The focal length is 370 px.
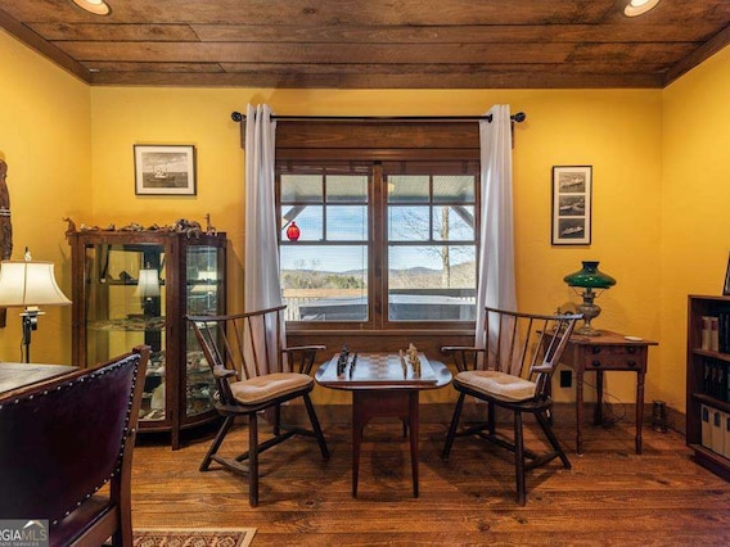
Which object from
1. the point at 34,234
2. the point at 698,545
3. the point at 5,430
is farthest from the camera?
the point at 34,234

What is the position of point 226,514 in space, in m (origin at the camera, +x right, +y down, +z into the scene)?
(-0.69, 1.21, 1.88)

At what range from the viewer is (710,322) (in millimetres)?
2154

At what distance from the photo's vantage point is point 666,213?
2766 mm

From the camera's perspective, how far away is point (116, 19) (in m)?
2.31

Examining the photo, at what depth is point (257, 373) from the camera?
262 centimetres

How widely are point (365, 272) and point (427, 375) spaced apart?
1.21m

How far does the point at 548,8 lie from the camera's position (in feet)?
6.86

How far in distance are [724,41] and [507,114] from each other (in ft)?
4.41

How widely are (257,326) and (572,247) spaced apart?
8.22 ft

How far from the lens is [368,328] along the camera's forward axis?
117 inches

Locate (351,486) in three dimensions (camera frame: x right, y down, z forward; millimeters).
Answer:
(-73, 1199, 2076)

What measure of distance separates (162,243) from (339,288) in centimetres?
129

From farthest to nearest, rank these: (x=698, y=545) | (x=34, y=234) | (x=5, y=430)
(x=34, y=234), (x=698, y=545), (x=5, y=430)

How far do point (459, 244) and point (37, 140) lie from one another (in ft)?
9.95

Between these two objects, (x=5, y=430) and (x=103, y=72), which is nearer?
(x=5, y=430)

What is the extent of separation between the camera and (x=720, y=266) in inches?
91.5

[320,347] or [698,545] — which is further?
[320,347]

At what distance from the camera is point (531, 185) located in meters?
2.86

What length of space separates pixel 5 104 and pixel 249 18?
61.6 inches

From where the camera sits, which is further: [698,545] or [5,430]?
[698,545]

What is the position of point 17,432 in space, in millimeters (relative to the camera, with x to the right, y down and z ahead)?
(-772, 354, 847)

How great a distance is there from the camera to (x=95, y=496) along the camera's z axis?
1230 mm
